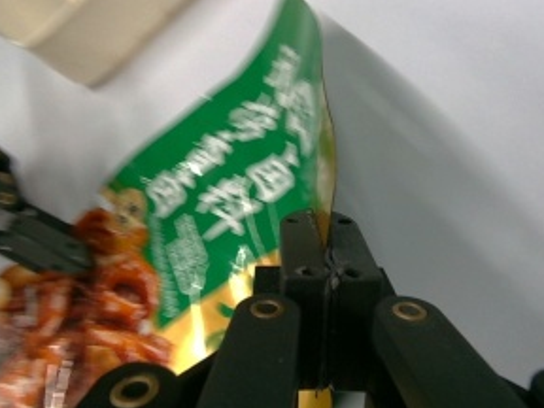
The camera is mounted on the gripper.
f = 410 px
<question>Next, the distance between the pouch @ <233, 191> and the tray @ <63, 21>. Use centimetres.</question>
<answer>17.0</answer>
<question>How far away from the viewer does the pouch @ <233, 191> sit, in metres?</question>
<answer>0.178</answer>
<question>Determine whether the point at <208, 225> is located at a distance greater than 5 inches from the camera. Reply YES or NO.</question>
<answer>YES.</answer>
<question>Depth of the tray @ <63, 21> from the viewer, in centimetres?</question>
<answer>25.2</answer>
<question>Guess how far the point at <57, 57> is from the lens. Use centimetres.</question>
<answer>26.7</answer>
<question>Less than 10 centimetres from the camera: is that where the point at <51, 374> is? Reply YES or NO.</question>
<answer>NO.</answer>
